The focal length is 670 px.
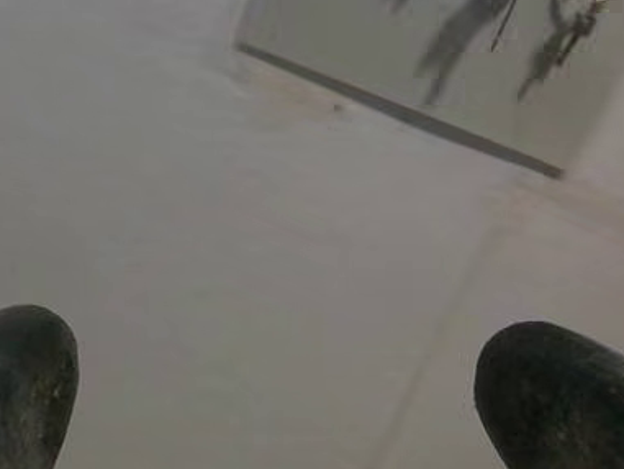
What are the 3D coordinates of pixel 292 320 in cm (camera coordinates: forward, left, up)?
(60.6, 1.8, -7.9)

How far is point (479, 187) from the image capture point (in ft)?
1.923

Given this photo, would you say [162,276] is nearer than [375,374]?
Yes

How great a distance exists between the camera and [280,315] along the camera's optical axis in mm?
603

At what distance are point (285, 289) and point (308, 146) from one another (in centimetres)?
12.9

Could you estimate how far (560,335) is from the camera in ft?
0.312

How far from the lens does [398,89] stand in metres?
0.539

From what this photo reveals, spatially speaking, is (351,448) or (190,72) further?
(351,448)

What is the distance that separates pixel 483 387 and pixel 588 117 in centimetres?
52.4

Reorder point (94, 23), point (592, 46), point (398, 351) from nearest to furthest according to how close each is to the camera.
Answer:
1. point (94, 23)
2. point (592, 46)
3. point (398, 351)

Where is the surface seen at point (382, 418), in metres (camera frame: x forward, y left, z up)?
(0.668, -0.070, -0.186)

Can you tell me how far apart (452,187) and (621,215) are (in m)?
0.162

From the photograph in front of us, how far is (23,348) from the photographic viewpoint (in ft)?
0.265

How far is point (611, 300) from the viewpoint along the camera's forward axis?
0.661 m

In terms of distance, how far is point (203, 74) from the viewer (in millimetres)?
512

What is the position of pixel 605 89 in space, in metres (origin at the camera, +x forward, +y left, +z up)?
(0.570, -0.231, 0.114)

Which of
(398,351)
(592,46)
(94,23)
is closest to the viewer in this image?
(94,23)

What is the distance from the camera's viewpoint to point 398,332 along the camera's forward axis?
63.0 cm

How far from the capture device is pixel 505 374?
0.099 meters

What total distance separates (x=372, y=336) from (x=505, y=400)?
53.5 cm

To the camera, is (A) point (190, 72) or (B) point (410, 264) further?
(B) point (410, 264)

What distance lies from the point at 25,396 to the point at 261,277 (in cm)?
51.1

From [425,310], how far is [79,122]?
34.6 cm
